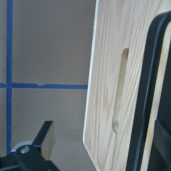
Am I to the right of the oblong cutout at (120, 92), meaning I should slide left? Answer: no
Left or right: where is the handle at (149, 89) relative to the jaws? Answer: right
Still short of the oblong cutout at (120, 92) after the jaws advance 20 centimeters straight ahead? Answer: no
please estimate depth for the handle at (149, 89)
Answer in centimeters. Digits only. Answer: 12.8
